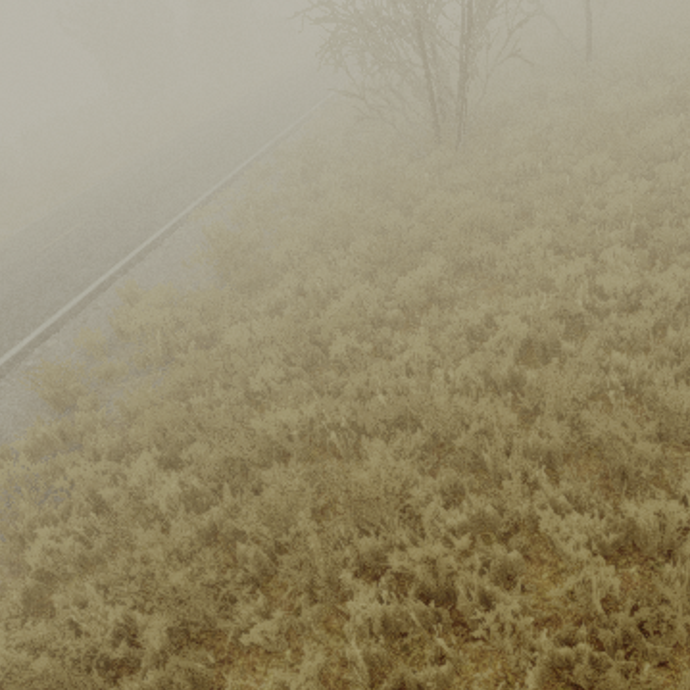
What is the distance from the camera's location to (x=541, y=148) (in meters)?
11.0

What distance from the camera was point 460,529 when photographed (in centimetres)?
480

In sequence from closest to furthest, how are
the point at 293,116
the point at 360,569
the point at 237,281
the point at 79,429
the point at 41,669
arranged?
1. the point at 41,669
2. the point at 360,569
3. the point at 79,429
4. the point at 237,281
5. the point at 293,116

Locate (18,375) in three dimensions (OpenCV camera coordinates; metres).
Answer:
(-5.31, 0.53, 9.91)

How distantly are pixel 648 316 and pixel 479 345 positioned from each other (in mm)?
1801

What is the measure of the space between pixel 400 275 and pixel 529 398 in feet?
12.3

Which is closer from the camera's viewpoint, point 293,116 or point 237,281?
point 237,281

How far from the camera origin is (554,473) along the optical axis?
5243mm

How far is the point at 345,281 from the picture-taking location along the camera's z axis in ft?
30.0

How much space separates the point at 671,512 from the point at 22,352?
1005 centimetres

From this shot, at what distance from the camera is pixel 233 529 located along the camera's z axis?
5461 millimetres

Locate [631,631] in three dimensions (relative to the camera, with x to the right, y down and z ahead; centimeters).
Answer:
(178, 179, 370)

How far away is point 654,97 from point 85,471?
12.3 m

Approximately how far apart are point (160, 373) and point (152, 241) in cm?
621

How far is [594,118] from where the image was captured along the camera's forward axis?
11.4 meters

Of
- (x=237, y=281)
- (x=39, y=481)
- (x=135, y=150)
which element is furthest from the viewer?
(x=135, y=150)

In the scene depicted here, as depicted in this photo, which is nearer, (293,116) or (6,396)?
(6,396)

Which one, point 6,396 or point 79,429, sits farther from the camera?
point 6,396

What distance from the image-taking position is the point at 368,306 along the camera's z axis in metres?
8.39

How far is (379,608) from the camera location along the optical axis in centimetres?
424

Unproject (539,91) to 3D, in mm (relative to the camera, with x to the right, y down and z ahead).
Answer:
(4459, -5774, 14796)

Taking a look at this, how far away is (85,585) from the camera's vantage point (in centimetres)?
504
